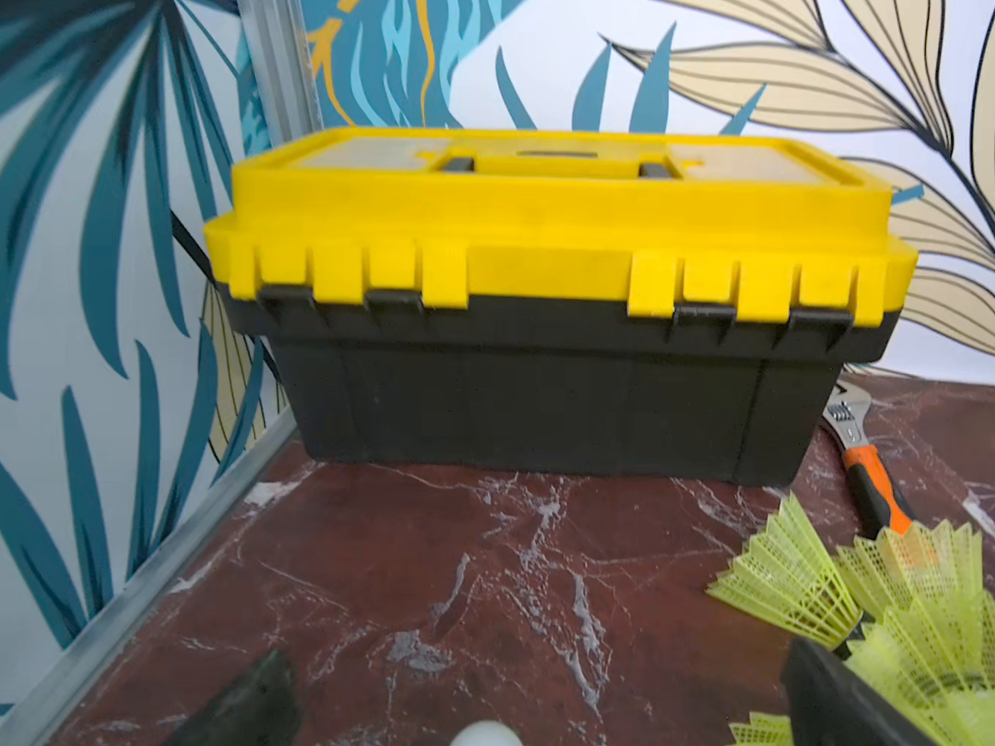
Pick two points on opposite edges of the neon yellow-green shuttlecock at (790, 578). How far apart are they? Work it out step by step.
Physical size ≈ 6.2 cm
Opposite edges: (747, 541), (852, 631)
Size in pixels = √((852 − 747)² + (631 − 541)²) = 138 px
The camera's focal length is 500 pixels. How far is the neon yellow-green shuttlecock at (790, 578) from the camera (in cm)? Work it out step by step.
Distance from the camera = focal length × physical size / size in pixels = 500 × 6.2 / 138 = 22.5 cm
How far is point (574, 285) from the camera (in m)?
0.245
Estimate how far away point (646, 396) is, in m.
0.290
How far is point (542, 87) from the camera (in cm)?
40.5
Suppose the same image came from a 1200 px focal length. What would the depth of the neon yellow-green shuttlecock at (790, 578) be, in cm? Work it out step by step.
Distance from the camera = focal length × physical size / size in pixels = 1200 × 6.2 / 138 = 53.9 cm
